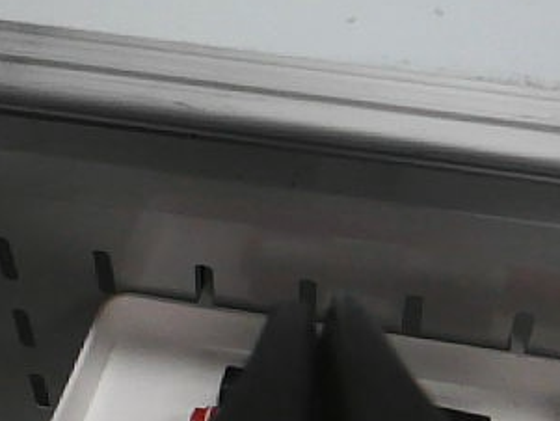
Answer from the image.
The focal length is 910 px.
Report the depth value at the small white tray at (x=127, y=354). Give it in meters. 0.359 m
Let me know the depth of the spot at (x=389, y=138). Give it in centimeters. 22.1 cm
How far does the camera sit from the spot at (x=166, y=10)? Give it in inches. 9.2 in
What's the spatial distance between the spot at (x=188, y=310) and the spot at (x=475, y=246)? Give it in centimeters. 11.7 cm
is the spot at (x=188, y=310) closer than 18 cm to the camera no
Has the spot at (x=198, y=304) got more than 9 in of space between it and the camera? yes
